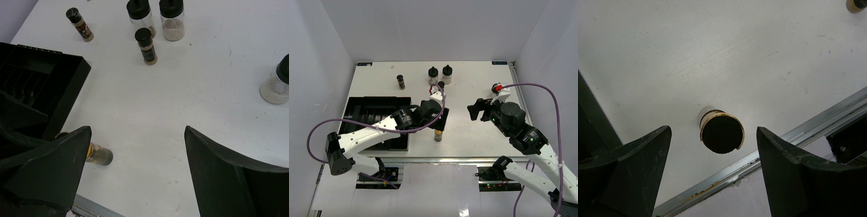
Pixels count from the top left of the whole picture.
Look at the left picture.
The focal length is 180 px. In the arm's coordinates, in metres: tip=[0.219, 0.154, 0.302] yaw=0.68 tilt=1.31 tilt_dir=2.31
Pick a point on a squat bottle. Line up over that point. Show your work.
Squat bottle: pixel (276, 86)
Spot straight below the gripper: (171, 168)
Offset right in the picture: about 0.231 m
Offset up in the picture: about 0.149 m
Picture right, in the arm's axes = (cos(yaw), sin(yaw)) = (cos(0.68), sin(0.68)) = (0.778, 0.629)
Picture up, in the arm's axes = (-sin(yaw), cos(yaw)) = (-0.629, 0.778)
Move = offset right * picture right + offset up * picture up = 0.231 * (0.778, 0.629) + 0.149 * (-0.629, 0.778) = (0.086, 0.261) m
Target = tip + move = (0.219, 0.154) + (0.086, 0.261) = (0.305, 0.415) m
Length of the move = sqrt(0.086^2 + 0.261^2) = 0.275 m
Already lined up (within 0.02 m)? 0.275 >= 0.02, so no
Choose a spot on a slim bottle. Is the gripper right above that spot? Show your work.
Slim bottle: pixel (100, 156)
Spot straight below the gripper: (171, 168)
Offset right in the picture: about -0.147 m
Offset up in the picture: about 0.020 m
Picture right, in the arm's axes = (cos(yaw), sin(yaw)) = (cos(0.68), sin(0.68)) = (0.778, 0.629)
Picture up, in the arm's axes = (-sin(yaw), cos(yaw)) = (-0.629, 0.778)
Move = offset right * picture right + offset up * picture up = -0.147 * (0.778, 0.629) + 0.020 * (-0.629, 0.778) = (-0.127, -0.077) m
Target = tip + move = (0.219, 0.154) + (-0.127, -0.077) = (0.092, 0.077) m
Length of the move = sqrt((-0.127)^2 + (-0.077)^2) = 0.149 m
Lined up (within 0.02 m)? 0.149 >= 0.02, so no
